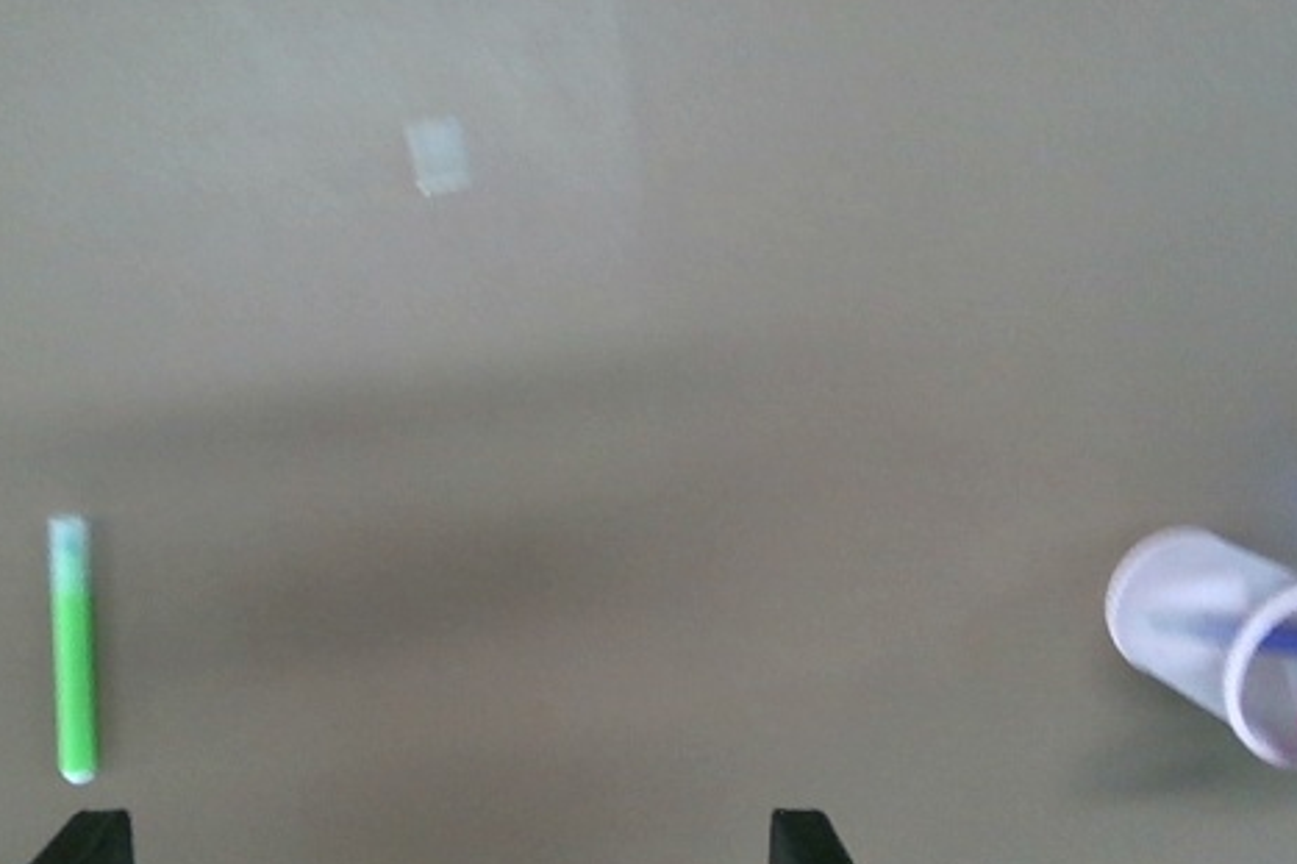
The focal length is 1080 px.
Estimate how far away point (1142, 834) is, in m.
0.623
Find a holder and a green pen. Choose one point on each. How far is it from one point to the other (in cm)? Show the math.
Holder: at (1245, 632), depth ≈ 48.9 cm
Green pen: at (73, 654), depth ≈ 51.9 cm
Offset in the image plane ≈ 54.9 cm
Depth offset = 51.9 - 48.9 = 3.0 cm
Total distance = √(offset in the image plane² + depth offset²) = √(54.9² + 3.0²) = 55.0 cm
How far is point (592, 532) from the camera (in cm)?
54.3
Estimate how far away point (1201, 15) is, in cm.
51.9
